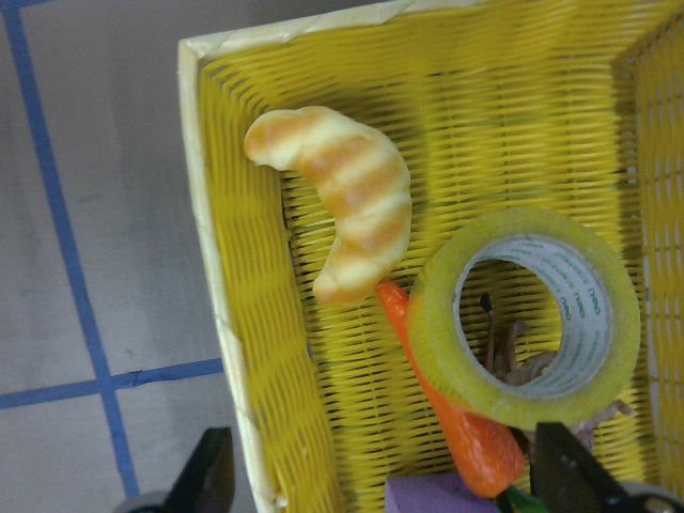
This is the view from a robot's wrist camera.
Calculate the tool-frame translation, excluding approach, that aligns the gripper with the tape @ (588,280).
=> Roughly 11.4 cm to the right and 3.6 cm up.
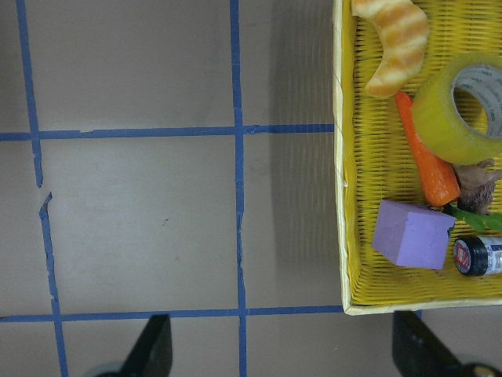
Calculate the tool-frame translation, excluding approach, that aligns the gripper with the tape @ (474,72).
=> Roughly 22.2 cm to the right and 15.8 cm up.
